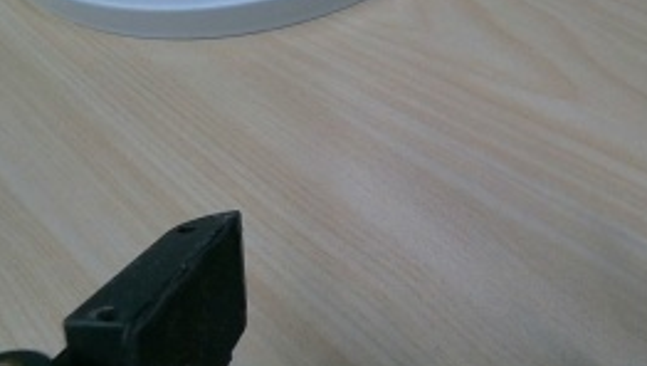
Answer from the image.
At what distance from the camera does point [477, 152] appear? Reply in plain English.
From the viewpoint of this photo, point [477, 152] is 15.0 cm away.
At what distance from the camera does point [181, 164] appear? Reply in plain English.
From the viewpoint of this photo, point [181, 164] is 16.5 cm away.
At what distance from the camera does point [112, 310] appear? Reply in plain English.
From the viewpoint of this photo, point [112, 310] is 6.7 cm away.
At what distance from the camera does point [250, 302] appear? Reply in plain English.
From the viewpoint of this photo, point [250, 302] is 13.5 cm away.
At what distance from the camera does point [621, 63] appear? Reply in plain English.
From the viewpoint of this photo, point [621, 63] is 16.1 cm away.
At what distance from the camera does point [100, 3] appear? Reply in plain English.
From the viewpoint of this photo, point [100, 3] is 19.9 cm away.
